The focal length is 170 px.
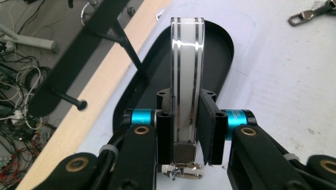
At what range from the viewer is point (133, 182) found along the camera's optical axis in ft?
0.154

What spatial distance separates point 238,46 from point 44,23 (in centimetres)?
175.5

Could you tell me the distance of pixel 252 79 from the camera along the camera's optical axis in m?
0.309

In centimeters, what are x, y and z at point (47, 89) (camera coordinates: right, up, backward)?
(-10.5, 0.5, -14.9)

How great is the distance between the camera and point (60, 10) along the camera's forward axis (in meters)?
1.497

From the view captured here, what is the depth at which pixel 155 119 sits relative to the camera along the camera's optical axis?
0.277 ft

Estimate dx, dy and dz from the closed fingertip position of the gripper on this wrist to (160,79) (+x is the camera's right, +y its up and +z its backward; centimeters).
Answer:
(-2.5, 3.8, -22.8)

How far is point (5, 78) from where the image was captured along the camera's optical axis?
126.2 centimetres

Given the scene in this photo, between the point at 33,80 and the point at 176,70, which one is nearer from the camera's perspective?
the point at 176,70

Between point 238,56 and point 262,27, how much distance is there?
8.2cm

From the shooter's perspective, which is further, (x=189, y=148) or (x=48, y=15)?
(x=48, y=15)

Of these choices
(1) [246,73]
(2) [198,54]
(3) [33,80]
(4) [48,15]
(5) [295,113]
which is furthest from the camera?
(4) [48,15]

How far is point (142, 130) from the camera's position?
73mm

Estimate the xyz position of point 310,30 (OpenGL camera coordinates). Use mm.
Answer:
(268, 122, -321)

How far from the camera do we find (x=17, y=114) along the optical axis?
1.173 m

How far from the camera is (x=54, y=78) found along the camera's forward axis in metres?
0.150

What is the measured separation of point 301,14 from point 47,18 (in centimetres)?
183.1

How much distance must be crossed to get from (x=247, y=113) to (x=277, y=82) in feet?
0.871

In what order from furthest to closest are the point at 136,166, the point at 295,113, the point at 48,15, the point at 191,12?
the point at 48,15 → the point at 191,12 → the point at 295,113 → the point at 136,166

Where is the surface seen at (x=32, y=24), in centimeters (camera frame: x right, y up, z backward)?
(-120.5, 62.9, -151.1)

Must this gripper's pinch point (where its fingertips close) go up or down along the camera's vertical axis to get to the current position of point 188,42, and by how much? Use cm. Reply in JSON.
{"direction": "up", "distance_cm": 3.4}

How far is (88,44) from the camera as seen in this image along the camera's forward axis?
166 mm

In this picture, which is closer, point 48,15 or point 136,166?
point 136,166

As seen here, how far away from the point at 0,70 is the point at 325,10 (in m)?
1.743

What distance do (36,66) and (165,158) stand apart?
63.64 inches

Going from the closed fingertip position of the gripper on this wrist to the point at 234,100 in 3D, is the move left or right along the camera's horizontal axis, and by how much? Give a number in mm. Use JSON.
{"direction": "right", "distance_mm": 106}

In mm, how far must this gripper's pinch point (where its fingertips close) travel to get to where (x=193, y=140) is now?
23
